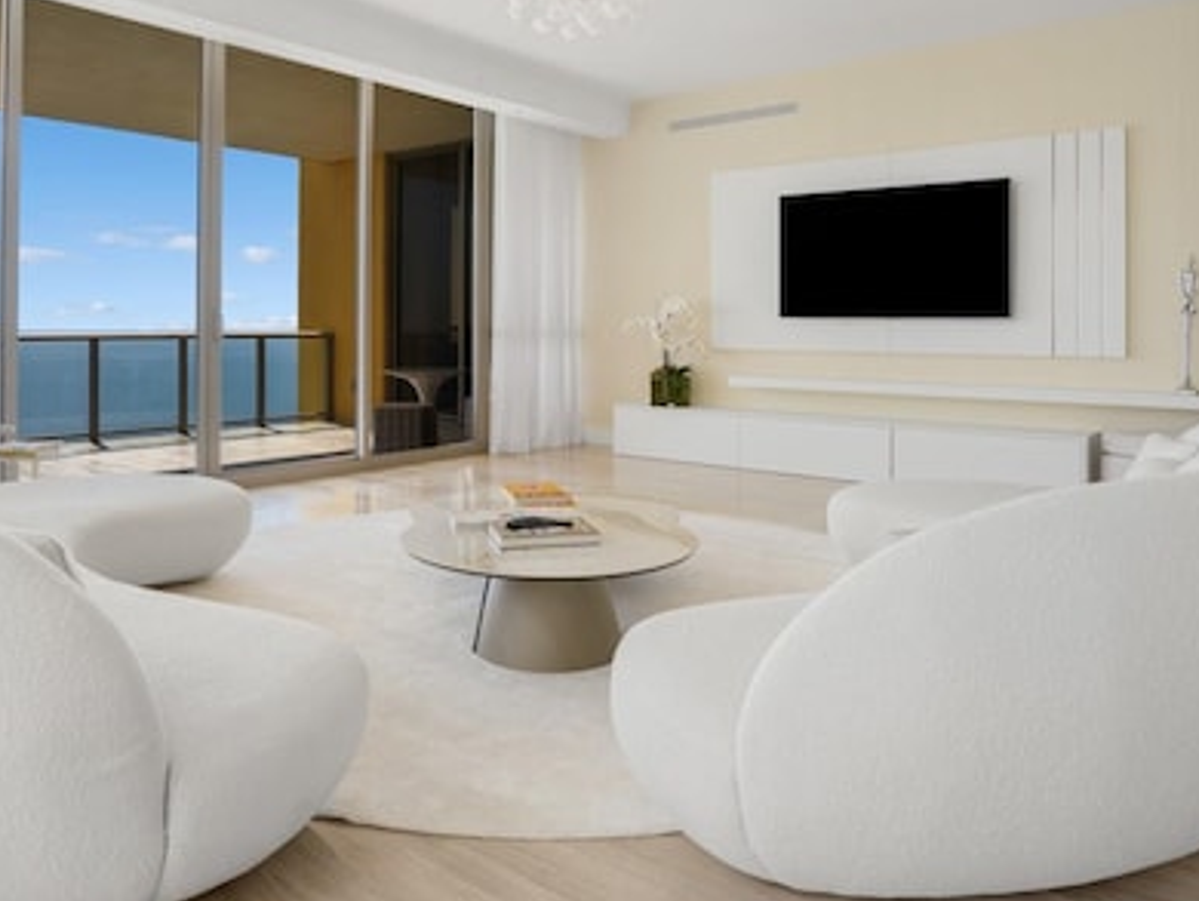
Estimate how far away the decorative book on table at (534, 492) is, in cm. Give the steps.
Endpoints: (506, 495), (571, 493)
Physical size: about 22.2 cm
Apparent size = sqrt((571 - 506)^2 + (495 - 493)^2) = 65 px
Focal length: about 940 px
Depth = focal length * physical size / apparent size = 940 * 22.2 / 65 = 321.0 cm
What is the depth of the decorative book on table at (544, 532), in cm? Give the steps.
Endpoints: (489, 535), (597, 529)
Physical size: about 32.6 cm
Apparent size = sqrt((597 - 489)^2 + (535 - 529)^2) = 108 px
Depth = focal length * physical size / apparent size = 940 * 32.6 / 108 = 283.7 cm
